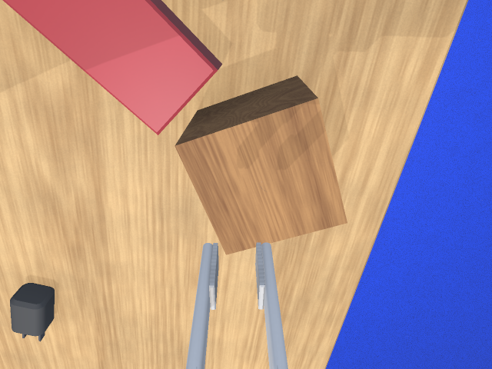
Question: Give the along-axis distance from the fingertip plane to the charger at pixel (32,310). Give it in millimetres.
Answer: 78 millimetres

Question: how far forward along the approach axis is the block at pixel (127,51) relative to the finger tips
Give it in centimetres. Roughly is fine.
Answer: 8 centimetres

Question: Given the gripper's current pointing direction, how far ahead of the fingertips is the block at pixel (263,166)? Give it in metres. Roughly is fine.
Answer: 0.04 metres

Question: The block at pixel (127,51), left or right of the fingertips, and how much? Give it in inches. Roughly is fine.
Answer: 2 inches to the left

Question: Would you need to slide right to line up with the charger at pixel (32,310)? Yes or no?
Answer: no

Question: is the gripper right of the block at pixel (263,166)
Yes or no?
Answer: no

